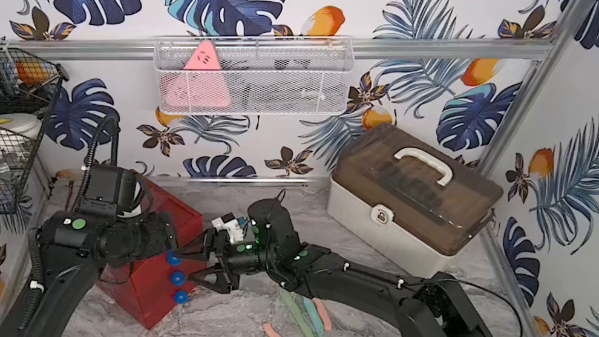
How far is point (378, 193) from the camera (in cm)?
98.8
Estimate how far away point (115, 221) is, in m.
0.60
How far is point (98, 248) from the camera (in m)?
0.54
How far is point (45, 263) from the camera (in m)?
0.51
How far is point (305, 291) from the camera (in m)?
0.70
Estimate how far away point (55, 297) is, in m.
0.48
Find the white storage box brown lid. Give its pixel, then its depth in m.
(390, 180), 0.946 m
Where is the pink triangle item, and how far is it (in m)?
(201, 89), 0.894 m
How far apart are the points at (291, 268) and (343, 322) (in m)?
0.34
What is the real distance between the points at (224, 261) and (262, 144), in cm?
51.7
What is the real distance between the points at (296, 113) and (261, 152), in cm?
28.3
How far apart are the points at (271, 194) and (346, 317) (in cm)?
39.9
